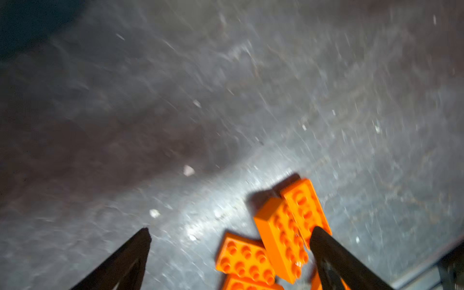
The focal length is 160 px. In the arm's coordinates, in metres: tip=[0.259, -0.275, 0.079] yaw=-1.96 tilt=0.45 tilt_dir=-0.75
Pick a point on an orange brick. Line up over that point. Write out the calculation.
Orange brick: pixel (284, 244)
Spot straight below the gripper: (217, 194)
Offset right in the picture ≈ 0.057 m
Offset up in the picture ≈ -0.035 m
Picture right, in the arm's axes = (cos(yaw), sin(yaw)) = (cos(-1.96), sin(-1.96)) = (-0.379, -0.925)
Picture up, in the arm's axes = (-sin(yaw), cos(yaw)) = (0.925, -0.379)
Move = offset right × picture right + offset up × picture up = 0.057 × (-0.379, -0.925) + (-0.035) × (0.925, -0.379) = (-0.054, -0.039) m
New position = tip + move = (0.259, -0.275) + (-0.054, -0.039) = (0.205, -0.314) m
Distance to move = √((-0.054)² + (-0.039)²) = 0.067 m
Lined up before moving (within 0.02 m)? 0.067 ≥ 0.02, so no
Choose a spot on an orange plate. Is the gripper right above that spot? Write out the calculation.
Orange plate: pixel (298, 194)
Spot straight below the gripper: (217, 194)
Offset right in the picture ≈ 0.082 m
Offset up in the picture ≈ -0.001 m
Picture right, in the arm's axes = (cos(yaw), sin(yaw)) = (cos(-1.96), sin(-1.96)) = (-0.379, -0.925)
Picture up, in the arm's axes = (-sin(yaw), cos(yaw)) = (0.925, -0.379)
Move = offset right × picture right + offset up × picture up = 0.082 × (-0.379, -0.925) + (-0.001) × (0.925, -0.379) = (-0.032, -0.075) m
New position = tip + move = (0.259, -0.275) + (-0.032, -0.075) = (0.227, -0.350) m
Distance to move = √((-0.032)² + (-0.075)²) = 0.082 m
Lined up (within 0.02 m)? 0.082 ≥ 0.02, so no
